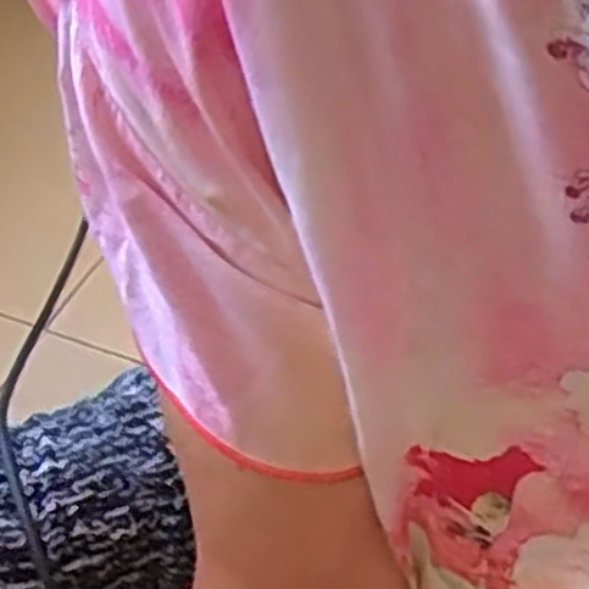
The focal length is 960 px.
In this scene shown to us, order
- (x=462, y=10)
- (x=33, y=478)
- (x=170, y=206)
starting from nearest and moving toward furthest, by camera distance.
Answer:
(x=462, y=10)
(x=170, y=206)
(x=33, y=478)

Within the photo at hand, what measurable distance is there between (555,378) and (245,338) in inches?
3.35

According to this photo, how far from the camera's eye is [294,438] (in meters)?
0.282

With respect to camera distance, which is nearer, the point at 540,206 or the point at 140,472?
the point at 540,206

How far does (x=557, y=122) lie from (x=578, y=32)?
0.068ft

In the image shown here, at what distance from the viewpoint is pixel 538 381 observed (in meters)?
0.263

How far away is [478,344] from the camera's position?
256 millimetres

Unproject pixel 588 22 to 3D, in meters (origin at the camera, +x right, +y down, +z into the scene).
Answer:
(0.061, -0.056, 0.195)

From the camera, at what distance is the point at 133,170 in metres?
0.256

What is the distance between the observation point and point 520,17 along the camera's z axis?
0.199m

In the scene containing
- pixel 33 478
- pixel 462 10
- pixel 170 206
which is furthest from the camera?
pixel 33 478

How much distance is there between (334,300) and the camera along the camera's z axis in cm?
24.8

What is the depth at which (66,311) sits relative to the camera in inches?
39.15

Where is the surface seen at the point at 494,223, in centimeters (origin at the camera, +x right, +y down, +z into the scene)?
(4.8, -1.7, 23.1)

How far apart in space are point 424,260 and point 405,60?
53 mm

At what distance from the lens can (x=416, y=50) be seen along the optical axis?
0.212 m

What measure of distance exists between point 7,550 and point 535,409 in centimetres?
23.5

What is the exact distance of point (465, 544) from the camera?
30.2 centimetres

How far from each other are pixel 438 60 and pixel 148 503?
27.7cm

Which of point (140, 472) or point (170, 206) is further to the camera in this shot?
point (140, 472)

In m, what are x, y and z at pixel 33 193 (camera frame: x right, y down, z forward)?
(-0.418, -0.163, 1.523)

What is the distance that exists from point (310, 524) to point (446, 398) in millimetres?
65

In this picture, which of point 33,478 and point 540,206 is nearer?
point 540,206
